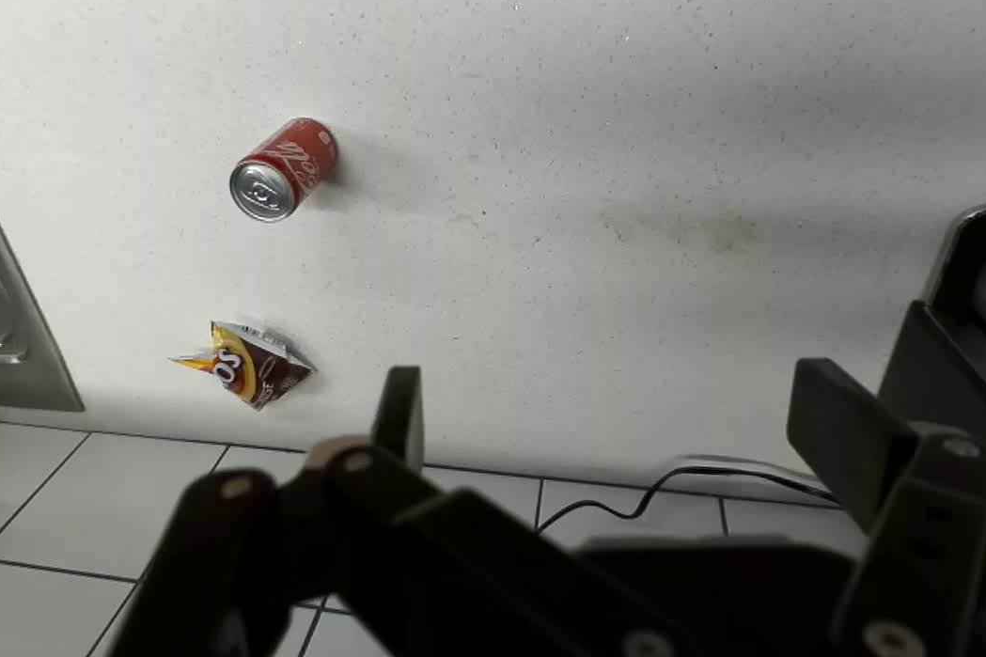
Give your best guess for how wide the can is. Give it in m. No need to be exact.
Somewhere near 0.05 m.
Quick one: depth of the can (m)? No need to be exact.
Close to 0.55 m.
